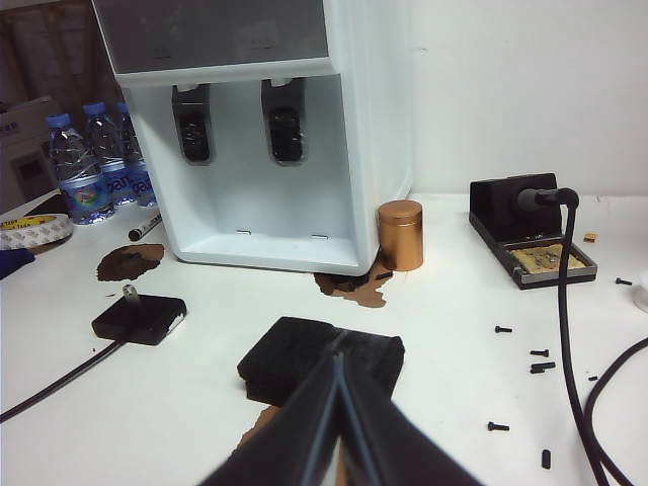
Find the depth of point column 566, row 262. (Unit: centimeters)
around 32.2cm

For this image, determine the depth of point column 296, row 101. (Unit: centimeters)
around 41.4cm

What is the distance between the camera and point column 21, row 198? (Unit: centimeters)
around 164.8cm

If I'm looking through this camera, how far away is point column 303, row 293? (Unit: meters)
around 0.470m

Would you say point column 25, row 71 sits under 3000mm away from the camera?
yes

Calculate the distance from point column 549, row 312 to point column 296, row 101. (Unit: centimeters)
around 29.1cm

